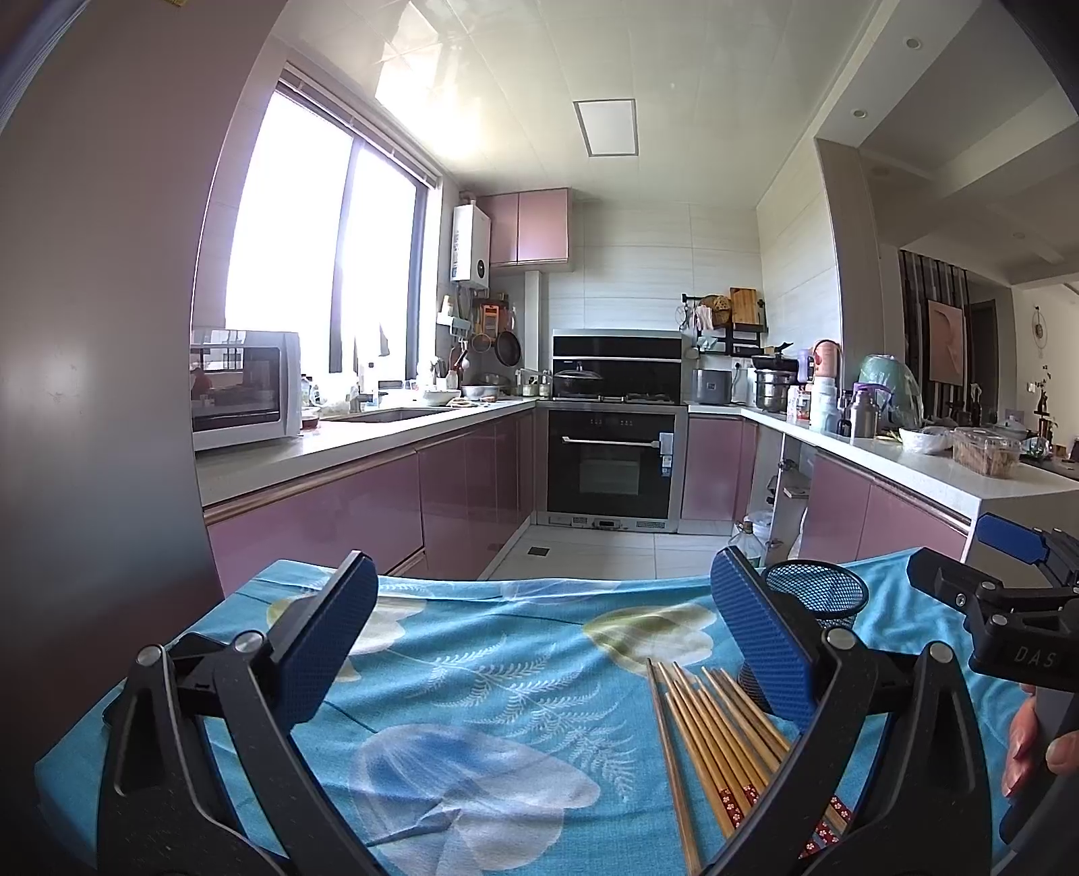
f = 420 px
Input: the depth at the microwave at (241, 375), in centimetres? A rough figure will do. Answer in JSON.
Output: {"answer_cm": 71}
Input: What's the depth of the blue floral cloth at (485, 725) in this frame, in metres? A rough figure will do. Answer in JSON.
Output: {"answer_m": 0.24}
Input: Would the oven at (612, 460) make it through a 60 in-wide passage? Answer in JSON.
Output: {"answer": true}
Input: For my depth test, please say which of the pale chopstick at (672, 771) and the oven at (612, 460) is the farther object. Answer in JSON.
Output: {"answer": "oven"}
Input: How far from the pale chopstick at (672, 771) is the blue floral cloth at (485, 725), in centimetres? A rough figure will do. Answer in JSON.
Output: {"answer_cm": 13}
